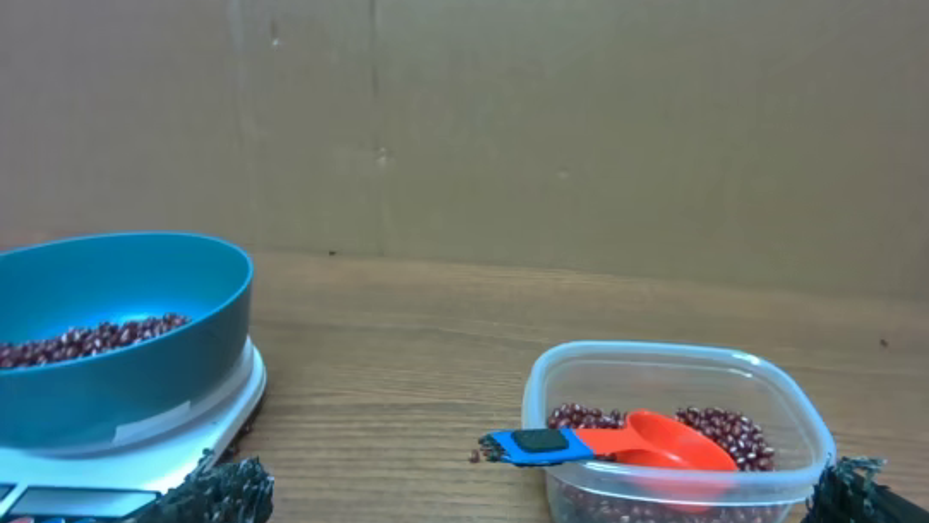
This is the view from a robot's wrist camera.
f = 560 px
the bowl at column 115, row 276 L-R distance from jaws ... Left by 11.7 inches.
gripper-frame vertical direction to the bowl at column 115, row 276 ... Down.
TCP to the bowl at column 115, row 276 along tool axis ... 10.8 inches.
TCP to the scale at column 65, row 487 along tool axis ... 5.7 inches.
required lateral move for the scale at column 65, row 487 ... Left.
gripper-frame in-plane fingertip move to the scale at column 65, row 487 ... Left by 9.8 inches, then down by 5.6 inches.
